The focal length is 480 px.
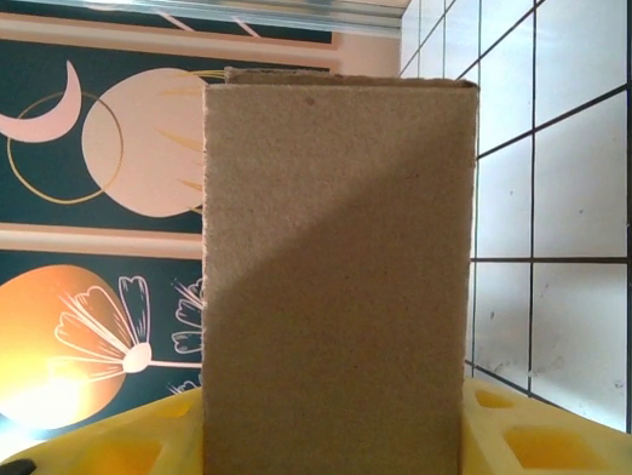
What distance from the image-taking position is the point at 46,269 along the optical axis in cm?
79.2

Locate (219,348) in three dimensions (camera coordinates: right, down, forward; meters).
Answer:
(-0.015, 0.017, 0.075)

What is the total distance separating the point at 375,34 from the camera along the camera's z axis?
2.798 ft

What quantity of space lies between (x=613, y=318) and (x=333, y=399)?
0.860 feet

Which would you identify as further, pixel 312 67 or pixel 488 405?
pixel 312 67

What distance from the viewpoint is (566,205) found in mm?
324

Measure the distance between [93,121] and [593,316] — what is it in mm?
789

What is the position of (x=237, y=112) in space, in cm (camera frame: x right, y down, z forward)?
(-1.2, -1.9, 7.1)

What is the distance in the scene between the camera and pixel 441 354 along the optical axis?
0.244ft

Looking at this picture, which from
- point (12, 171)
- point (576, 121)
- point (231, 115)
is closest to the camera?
point (231, 115)

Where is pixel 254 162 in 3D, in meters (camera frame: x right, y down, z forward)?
(-0.009, -0.011, 0.072)

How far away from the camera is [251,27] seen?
83.5 cm

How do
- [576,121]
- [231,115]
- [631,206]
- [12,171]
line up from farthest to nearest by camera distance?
[12,171] → [576,121] → [631,206] → [231,115]

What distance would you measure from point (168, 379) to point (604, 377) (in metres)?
0.688

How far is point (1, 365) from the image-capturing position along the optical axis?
781mm

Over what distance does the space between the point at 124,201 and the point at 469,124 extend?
0.815 meters

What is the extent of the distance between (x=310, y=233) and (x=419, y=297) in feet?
0.064

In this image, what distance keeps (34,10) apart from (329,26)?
0.501 metres

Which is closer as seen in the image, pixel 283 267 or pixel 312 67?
pixel 283 267

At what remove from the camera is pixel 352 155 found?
0.071 meters

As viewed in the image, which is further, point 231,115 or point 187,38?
point 187,38

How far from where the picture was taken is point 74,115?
2.631ft

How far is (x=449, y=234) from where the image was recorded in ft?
0.238
